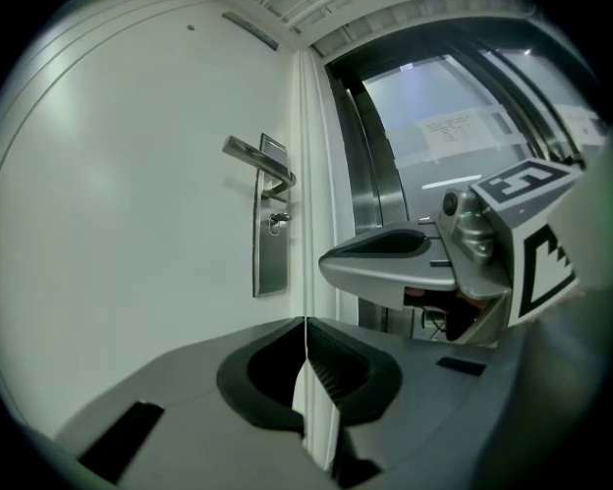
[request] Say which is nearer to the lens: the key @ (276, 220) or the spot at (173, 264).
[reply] The spot at (173, 264)
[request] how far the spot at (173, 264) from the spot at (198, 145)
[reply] 181 mm
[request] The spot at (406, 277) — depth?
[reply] 78 mm
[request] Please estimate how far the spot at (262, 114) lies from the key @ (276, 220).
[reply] 270 mm
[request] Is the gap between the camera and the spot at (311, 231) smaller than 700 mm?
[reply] Yes
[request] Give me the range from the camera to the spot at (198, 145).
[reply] 173 mm
